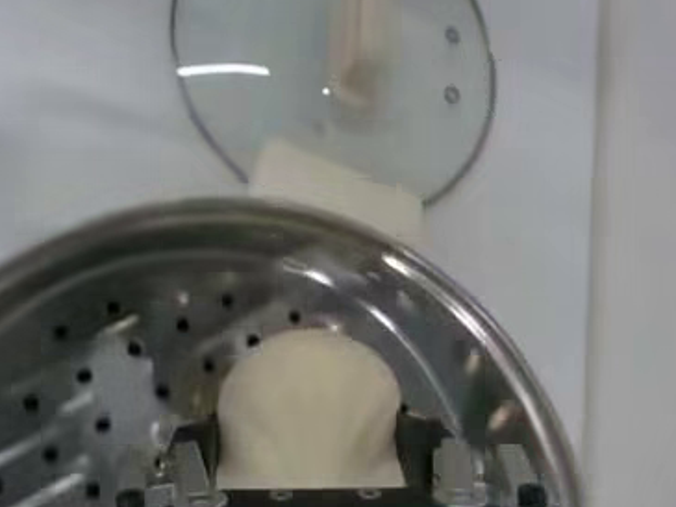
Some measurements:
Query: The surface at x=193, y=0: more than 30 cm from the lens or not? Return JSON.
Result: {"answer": true}
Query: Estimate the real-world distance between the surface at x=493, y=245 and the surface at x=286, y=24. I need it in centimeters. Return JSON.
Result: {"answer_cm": 24.8}
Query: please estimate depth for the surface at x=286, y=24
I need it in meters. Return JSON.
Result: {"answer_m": 0.501}
